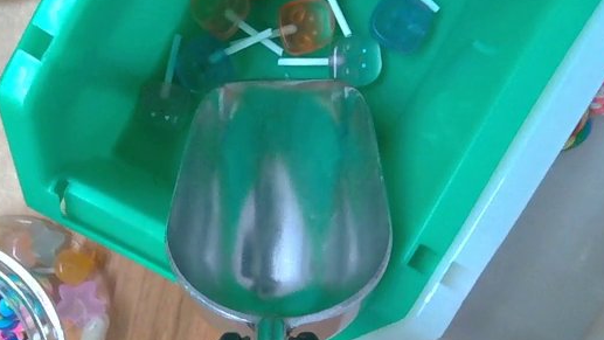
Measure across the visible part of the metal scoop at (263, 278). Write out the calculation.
Actual size ≈ 4.9 cm
Endpoints: (179, 280), (380, 277)
Apparent size = sqrt((380 - 179)^2 + (280 - 277)^2) = 201 px
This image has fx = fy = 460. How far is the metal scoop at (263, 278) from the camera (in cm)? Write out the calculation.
Distance from the camera = focal length * actual size / apparent size = 460 * 4.9 / 201 = 11.2 cm
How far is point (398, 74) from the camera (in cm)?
18.7
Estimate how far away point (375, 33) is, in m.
0.183
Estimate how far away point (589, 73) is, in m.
0.113
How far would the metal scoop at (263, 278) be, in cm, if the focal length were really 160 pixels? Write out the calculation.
Distance from the camera = focal length * actual size / apparent size = 160 * 4.9 / 201 = 3.9 cm
